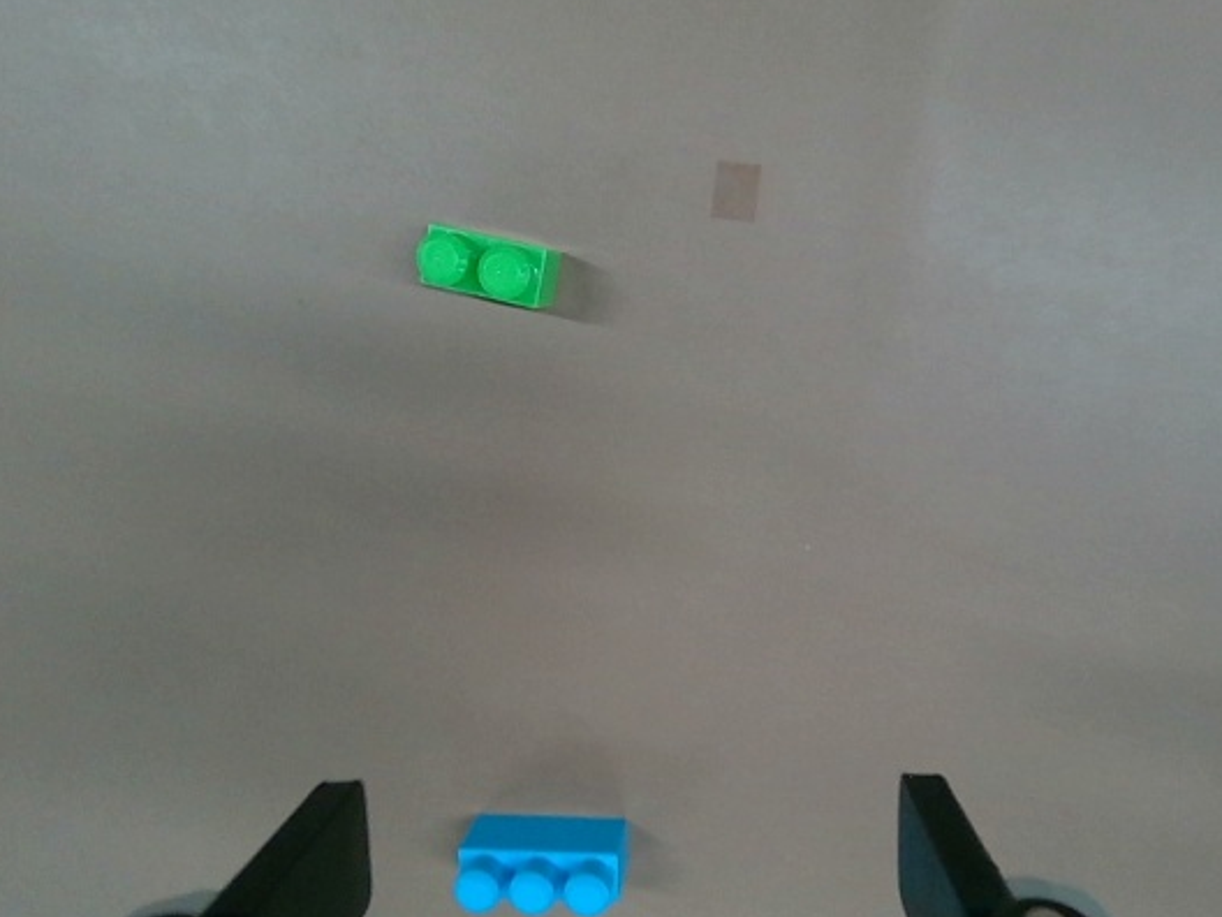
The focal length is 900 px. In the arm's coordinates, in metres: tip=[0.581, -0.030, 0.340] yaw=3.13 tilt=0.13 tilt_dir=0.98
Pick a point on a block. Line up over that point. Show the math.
Block: at (531, 862)
Spot straight below the gripper: (720, 442)
Offset right in the picture ≈ -0.115 m
Offset up in the picture ≈ -0.245 m
Picture right, in the arm's axes = (cos(yaw), sin(yaw)) = (cos(3.13), sin(3.13)) = (-1.000, 0.012)
Picture up, in the arm's axes = (-sin(yaw), cos(yaw)) = (-0.012, -1.000)
Move = offset right · picture right + offset up · picture up = -0.115 · (-1.000, 0.012) + (-0.245) · (-0.012, -1.000) = (0.118, 0.244) m
New position = tip + move = (0.581, -0.030) + (0.118, 0.244) = (0.699, 0.214) m
Distance to move = √(0.118² + 0.244²) = 0.271 m
Already lined up (within 0.02 m)? 0.271 ≥ 0.02, so no
